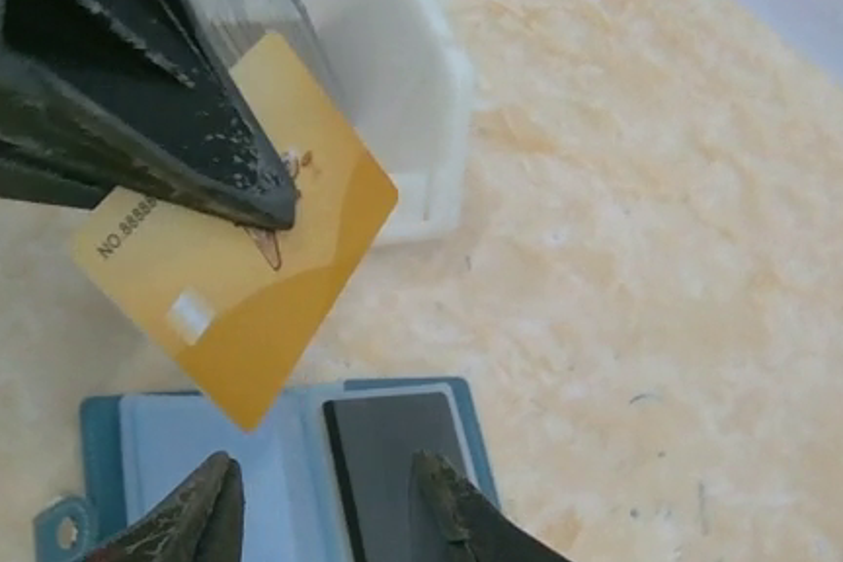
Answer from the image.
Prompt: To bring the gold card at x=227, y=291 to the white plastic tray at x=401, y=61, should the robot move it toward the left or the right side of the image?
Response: right

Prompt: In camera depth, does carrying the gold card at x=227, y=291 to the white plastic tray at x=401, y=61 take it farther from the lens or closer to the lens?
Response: farther

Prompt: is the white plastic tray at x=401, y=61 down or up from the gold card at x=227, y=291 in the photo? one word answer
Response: up

